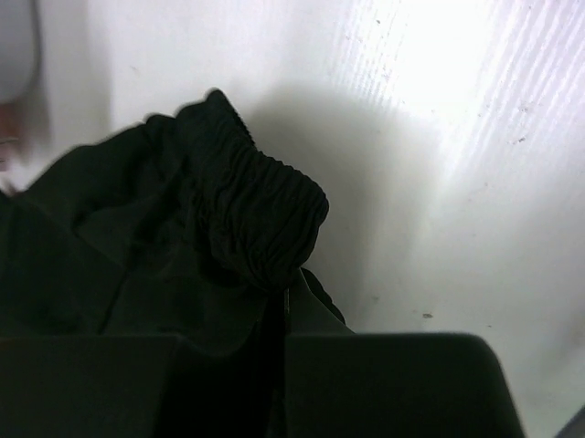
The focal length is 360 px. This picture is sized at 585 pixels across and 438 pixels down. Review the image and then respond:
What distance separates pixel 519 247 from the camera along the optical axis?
0.167 m

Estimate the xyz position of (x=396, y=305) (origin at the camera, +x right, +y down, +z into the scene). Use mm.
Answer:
(59, 48, 208)

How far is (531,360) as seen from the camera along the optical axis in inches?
7.20

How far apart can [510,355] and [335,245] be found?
10.9cm

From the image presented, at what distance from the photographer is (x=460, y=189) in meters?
0.170

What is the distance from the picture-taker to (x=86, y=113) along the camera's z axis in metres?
0.273

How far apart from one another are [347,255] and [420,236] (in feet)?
0.143

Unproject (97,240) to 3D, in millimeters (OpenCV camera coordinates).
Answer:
(-90, 8, 164)

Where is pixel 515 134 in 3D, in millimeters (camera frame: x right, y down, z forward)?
(95, -38, 153)

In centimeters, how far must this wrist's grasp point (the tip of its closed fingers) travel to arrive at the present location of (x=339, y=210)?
6.7

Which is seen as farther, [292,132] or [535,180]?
[292,132]

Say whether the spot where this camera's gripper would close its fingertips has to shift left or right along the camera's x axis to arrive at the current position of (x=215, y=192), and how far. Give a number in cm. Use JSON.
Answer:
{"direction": "left", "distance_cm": 2.3}

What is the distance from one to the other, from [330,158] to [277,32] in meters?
0.070

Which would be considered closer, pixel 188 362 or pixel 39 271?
pixel 188 362

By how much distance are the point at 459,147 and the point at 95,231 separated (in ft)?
0.565

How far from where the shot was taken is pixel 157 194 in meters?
0.159

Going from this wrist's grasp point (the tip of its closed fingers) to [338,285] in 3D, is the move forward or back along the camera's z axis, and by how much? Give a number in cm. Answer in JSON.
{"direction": "forward", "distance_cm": 7.2}

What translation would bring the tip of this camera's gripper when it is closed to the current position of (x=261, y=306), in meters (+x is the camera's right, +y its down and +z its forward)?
(-0.003, 0.003, -0.055)

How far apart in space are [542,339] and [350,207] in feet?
0.381

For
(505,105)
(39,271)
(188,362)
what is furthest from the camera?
(39,271)

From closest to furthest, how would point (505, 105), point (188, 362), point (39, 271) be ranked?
point (188, 362), point (505, 105), point (39, 271)

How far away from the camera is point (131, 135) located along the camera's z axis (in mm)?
168

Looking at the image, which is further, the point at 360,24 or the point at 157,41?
the point at 157,41

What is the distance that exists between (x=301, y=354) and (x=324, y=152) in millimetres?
171

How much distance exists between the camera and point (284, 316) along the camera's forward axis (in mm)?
88

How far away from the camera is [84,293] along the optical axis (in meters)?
0.178

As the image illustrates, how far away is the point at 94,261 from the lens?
174 mm
